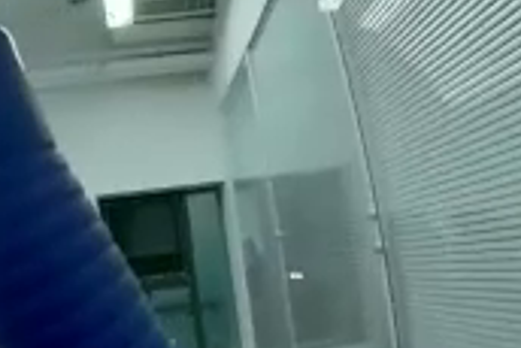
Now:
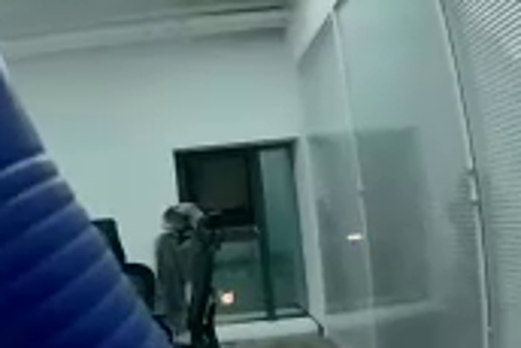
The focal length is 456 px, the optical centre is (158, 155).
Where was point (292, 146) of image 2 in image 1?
[219, 190]
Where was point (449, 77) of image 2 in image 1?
[350, 115]
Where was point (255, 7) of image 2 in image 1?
[176, 50]
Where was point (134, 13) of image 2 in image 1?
[51, 57]
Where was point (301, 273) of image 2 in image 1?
[233, 320]
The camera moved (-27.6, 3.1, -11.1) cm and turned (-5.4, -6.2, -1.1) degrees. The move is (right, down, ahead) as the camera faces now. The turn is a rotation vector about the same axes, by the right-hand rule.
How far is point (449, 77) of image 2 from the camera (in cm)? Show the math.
Match in image 1: (350, 115)
Lens distortion: too large to triangulate
Depth by eye ~ 168.0 cm
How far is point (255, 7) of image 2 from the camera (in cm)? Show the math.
Match in image 1: (176, 50)
Lens distortion: too large to triangulate
Depth by eye ~ 437.5 cm
